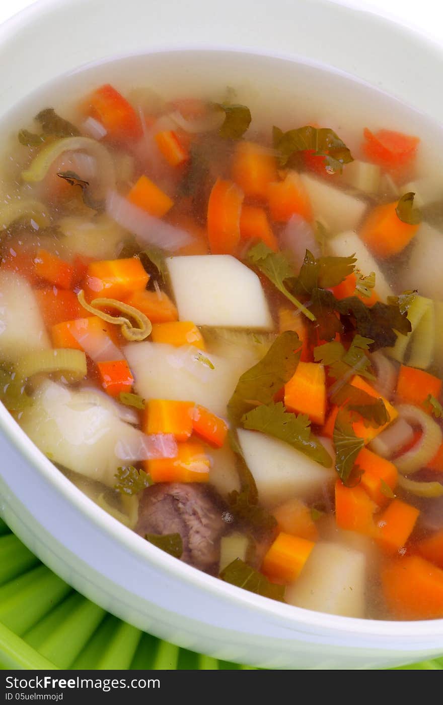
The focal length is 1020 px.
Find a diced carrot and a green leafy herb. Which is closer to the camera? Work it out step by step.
Diced carrot: at (224, 217), depth ≈ 25.3 cm
Green leafy herb: at (266, 376), depth ≈ 22.8 cm
Depths: 22.8 < 25.3
Closer: green leafy herb
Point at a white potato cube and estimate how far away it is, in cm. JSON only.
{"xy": [77, 429], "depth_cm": 21.2}
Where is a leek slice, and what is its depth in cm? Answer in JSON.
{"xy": [72, 146], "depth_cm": 25.3}
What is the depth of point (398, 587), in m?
0.220
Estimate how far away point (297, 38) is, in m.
0.276
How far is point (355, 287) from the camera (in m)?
0.251
